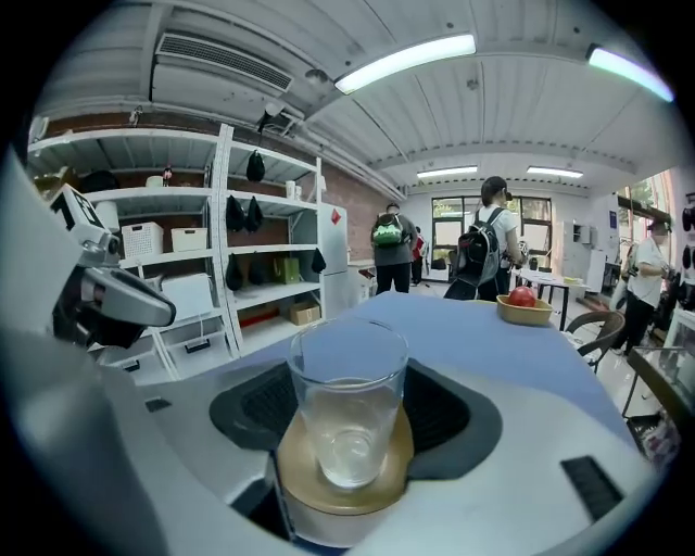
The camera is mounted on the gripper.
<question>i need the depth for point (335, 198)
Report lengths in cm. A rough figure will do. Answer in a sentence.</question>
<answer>The z-distance from the camera to point (335, 198) is 274 cm.</answer>
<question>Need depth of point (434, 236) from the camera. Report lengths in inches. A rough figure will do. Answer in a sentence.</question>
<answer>Point (434, 236) is at a depth of 181 in.</answer>
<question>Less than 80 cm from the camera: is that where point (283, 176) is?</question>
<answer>nope</answer>
